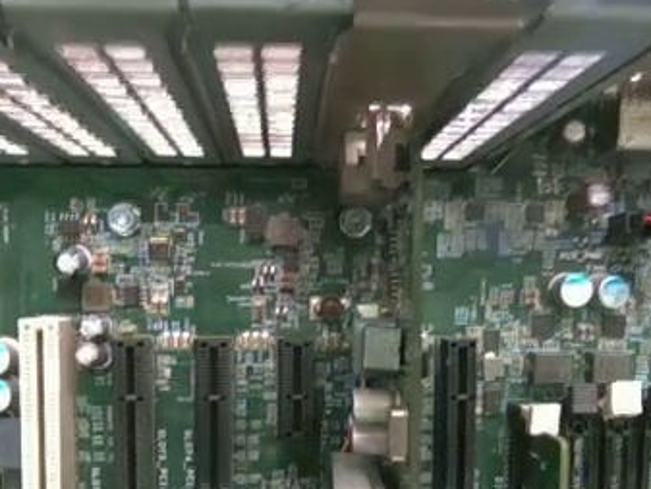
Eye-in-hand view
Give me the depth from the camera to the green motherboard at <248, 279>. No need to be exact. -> 19 centimeters
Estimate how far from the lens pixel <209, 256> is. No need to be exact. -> 19 centimeters
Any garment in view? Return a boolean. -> false
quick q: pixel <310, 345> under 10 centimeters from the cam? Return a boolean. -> false
